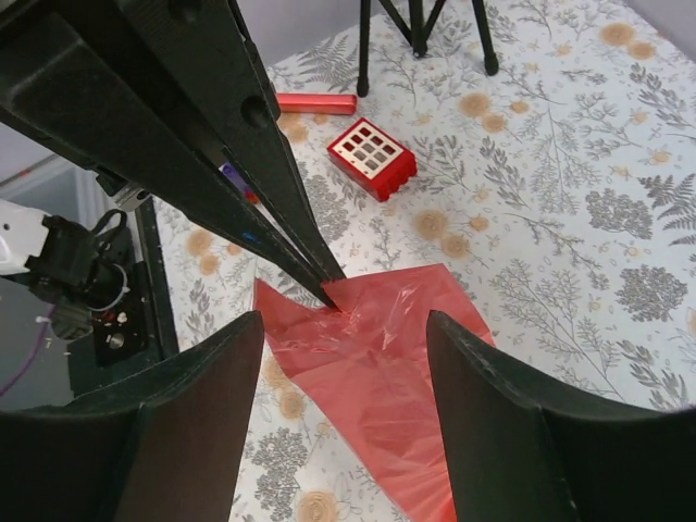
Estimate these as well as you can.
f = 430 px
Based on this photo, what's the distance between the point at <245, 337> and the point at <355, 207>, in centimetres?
around 42.3 centimetres

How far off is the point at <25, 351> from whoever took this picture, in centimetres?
around 56.8 centimetres

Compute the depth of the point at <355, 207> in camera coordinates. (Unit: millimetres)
around 535 millimetres

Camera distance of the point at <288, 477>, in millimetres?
around 427 millimetres

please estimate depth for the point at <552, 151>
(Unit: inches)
around 19.7 inches

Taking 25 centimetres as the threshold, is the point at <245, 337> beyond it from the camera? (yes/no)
no

